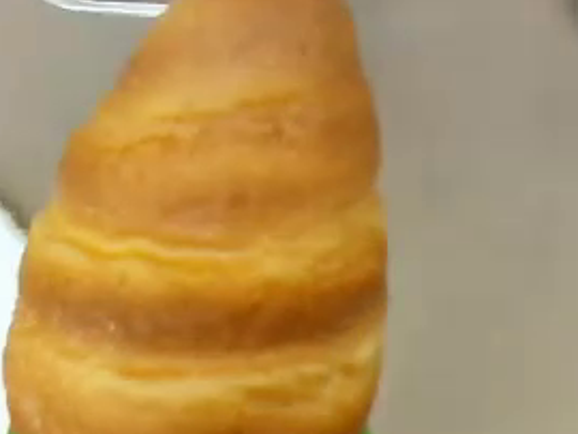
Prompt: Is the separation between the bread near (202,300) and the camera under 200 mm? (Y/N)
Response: Y

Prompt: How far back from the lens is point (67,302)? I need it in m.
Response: about 0.101 m

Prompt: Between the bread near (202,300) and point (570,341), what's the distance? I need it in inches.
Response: about 15.4 in

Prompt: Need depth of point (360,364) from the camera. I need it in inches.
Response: about 4.3 in

